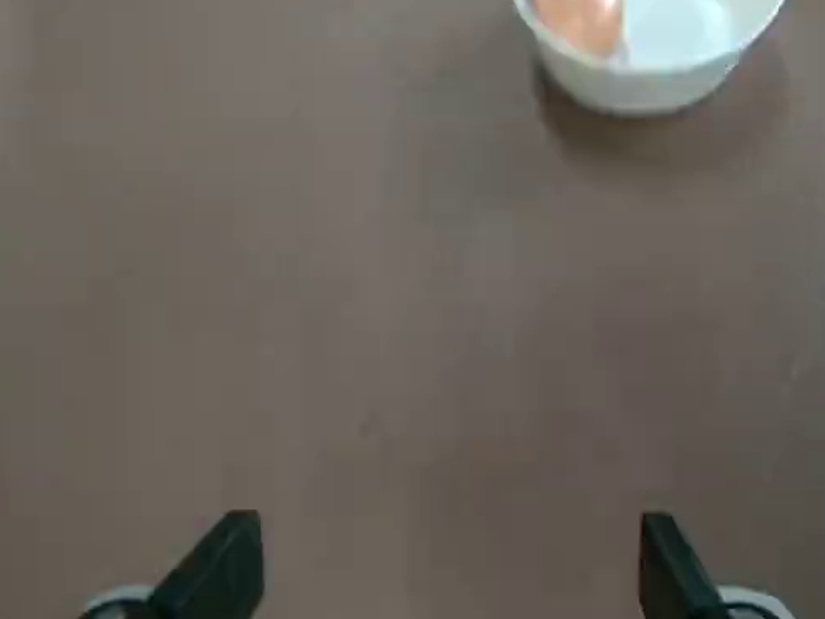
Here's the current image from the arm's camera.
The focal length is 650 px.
Operator: How far ahead of the fingertips, along the approach axis, is the egg? (in m) A rough figure will do. Leave out the unit.
Robot: 0.17
Operator: In the eye-in-hand camera, how far vertically is the bowl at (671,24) from the gripper's approach line? (in m) A rough figure will do. Leave out the unit. Use signs: + is down.
Robot: -0.17
Operator: by how far is the egg above or below the gripper axis in the wrist cam image
(in m) A rough figure will do. Leave out the unit. Use signs: + is down.
Robot: -0.18
Operator: Give me the range from the camera to the bowl. (in m) A rough figure will do. Leave out the unit.
Robot: 0.32
Operator: Left or right of the gripper: the bowl?
Robot: right
Operator: left or right for the egg
Robot: right
